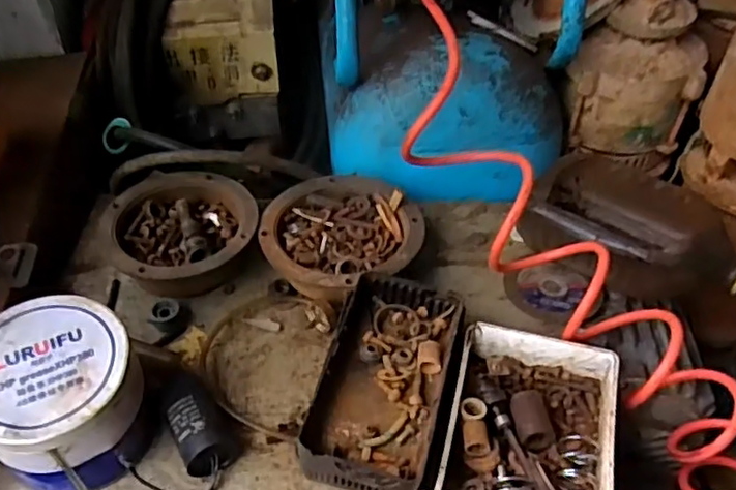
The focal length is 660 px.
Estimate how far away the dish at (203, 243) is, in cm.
64.9
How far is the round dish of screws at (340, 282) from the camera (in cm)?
63.1
